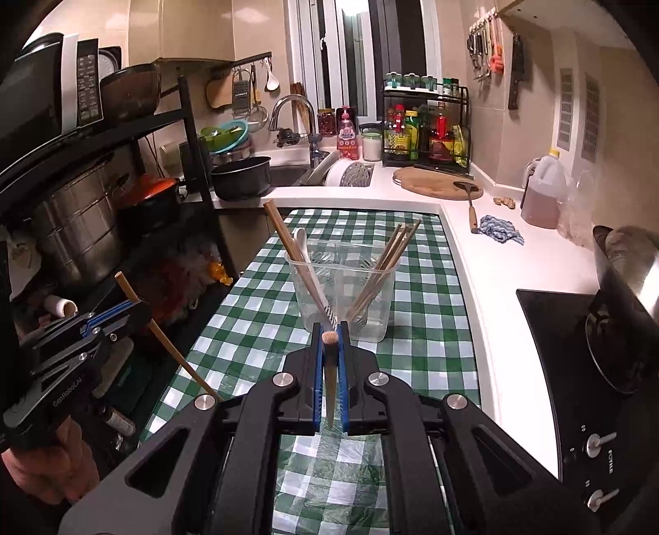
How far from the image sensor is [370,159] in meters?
1.153

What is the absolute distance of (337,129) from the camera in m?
1.158

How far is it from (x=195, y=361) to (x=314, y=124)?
3.663 ft

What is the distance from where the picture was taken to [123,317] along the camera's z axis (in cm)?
12.9

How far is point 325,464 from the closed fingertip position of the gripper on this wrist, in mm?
241

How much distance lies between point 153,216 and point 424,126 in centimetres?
116.9

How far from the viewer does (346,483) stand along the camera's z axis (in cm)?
22.6

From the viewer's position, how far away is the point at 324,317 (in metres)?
0.392

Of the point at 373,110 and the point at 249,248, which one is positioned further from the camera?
the point at 373,110

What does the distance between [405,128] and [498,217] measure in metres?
0.601

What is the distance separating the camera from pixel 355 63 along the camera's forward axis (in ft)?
3.283

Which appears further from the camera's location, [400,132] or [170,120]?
[400,132]

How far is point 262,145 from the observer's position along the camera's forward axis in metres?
1.288

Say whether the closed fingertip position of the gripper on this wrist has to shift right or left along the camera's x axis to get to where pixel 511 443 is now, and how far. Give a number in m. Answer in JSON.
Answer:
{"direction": "right", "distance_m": 0.049}

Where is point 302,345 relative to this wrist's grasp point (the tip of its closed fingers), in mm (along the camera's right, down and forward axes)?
(-47, 91, 280)

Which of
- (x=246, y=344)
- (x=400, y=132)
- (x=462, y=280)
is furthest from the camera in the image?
(x=400, y=132)

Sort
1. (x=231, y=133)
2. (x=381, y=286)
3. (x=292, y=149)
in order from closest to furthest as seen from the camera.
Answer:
(x=381, y=286)
(x=231, y=133)
(x=292, y=149)

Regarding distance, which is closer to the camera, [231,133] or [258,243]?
[258,243]

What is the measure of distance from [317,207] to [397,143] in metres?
0.519

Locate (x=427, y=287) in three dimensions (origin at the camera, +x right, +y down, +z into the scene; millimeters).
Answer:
(203, 39, 495)

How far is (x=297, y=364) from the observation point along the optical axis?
9.2cm

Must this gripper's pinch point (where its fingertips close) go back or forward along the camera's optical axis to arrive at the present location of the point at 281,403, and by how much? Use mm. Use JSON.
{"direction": "back", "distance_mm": 57}

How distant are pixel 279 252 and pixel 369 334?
1.142 feet

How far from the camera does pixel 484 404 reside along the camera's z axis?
0.852 ft

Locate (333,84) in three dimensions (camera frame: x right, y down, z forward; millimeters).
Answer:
(25, -1000, 1104)

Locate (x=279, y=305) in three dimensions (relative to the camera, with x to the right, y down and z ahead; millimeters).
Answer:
(-97, 71, 487)

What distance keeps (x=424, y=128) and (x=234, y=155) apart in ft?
3.163
